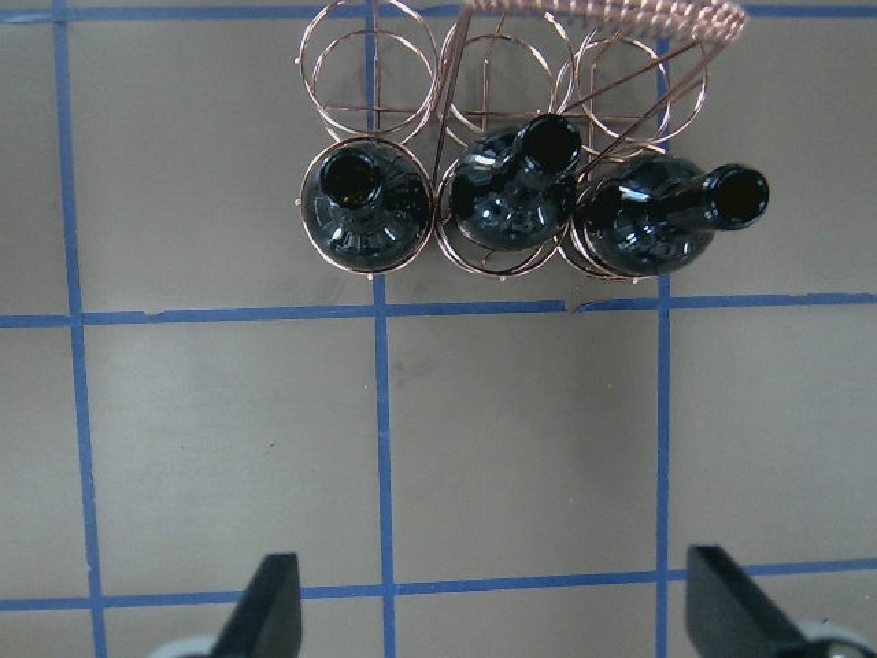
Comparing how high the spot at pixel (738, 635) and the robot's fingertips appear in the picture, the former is lower.
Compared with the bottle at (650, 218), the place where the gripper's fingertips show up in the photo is lower.
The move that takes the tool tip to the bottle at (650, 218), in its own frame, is 0.102 metres to the right, 0.101 metres up and 0.197 metres forward.
